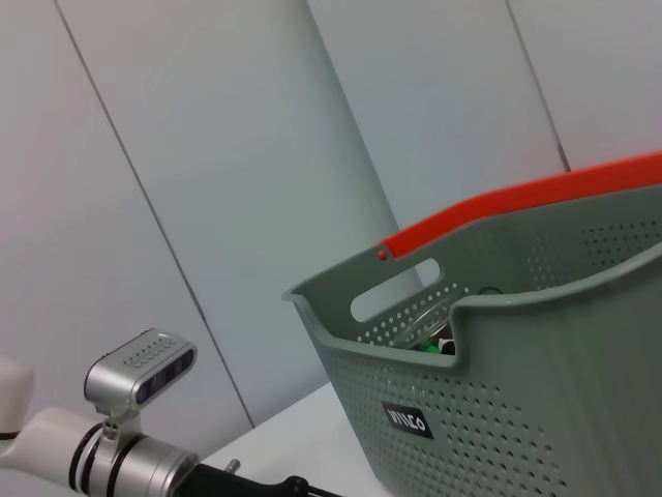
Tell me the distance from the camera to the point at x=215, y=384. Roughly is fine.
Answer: Roughly 87 cm.
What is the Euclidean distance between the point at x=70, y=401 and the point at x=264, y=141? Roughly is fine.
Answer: Roughly 43 cm.
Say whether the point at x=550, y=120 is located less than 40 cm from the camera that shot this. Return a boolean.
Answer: False
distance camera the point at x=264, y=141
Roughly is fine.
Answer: Roughly 91 cm.
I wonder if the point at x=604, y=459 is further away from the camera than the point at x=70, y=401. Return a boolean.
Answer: False
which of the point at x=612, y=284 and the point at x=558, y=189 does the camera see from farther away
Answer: The point at x=558, y=189.
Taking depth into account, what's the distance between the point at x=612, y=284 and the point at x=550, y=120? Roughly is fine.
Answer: Roughly 36 cm.
